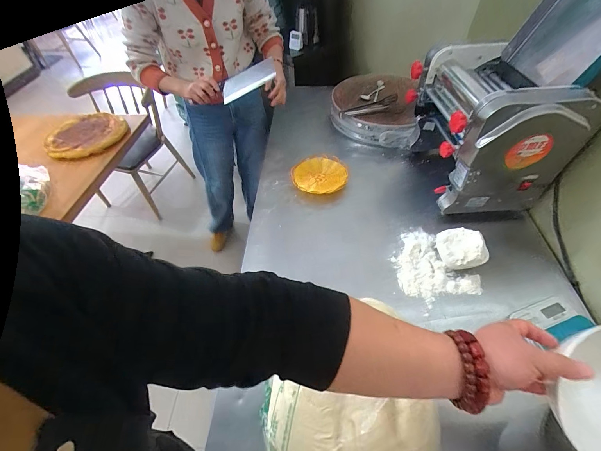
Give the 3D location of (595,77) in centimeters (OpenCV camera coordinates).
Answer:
(57.3, -28.8, 56.9)

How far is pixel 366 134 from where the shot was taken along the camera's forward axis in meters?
1.09

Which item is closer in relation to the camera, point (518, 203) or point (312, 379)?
point (312, 379)

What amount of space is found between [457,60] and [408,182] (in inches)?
14.66

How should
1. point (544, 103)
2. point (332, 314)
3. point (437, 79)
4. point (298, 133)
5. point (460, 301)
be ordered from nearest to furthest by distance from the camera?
point (332, 314), point (544, 103), point (460, 301), point (437, 79), point (298, 133)

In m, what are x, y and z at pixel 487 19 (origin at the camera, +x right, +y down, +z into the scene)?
(0.743, -0.820, 1.169)

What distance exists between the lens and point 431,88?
2.722 feet

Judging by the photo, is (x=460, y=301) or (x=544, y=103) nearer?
(x=544, y=103)

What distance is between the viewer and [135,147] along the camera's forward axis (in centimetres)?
156.5

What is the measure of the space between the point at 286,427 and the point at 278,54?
1.08m

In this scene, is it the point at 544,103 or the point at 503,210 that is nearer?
the point at 544,103

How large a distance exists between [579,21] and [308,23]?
0.90 m

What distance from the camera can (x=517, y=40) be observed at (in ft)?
2.38

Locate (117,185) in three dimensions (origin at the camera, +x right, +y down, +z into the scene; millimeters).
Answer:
(-1041, -225, 1664)

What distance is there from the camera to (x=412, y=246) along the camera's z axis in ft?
2.60

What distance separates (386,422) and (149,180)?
6.823ft

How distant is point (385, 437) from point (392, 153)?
2.918 feet

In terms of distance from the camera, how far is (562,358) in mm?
309

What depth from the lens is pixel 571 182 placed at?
28.25 inches

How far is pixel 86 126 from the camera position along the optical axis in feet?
3.81

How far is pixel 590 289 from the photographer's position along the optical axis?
68.3 centimetres

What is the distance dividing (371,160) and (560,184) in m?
0.56

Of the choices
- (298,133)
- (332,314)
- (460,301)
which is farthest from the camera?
(298,133)
